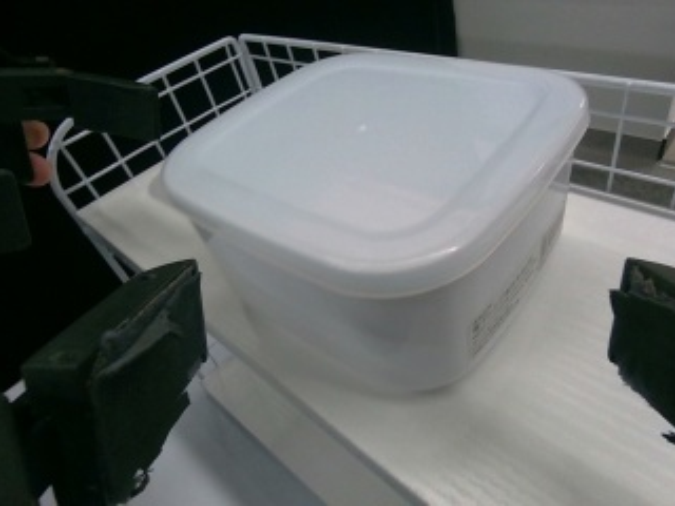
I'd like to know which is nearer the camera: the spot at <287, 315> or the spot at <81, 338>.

The spot at <81, 338> is nearer the lens.

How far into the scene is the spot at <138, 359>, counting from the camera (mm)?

The spot at <138, 359> sits about 71 mm away.

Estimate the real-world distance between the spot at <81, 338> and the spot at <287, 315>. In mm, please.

Estimated: 105 mm.

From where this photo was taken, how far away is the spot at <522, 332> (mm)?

156 mm, roughly.

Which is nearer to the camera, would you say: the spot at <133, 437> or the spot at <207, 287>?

The closer one is the spot at <133, 437>.

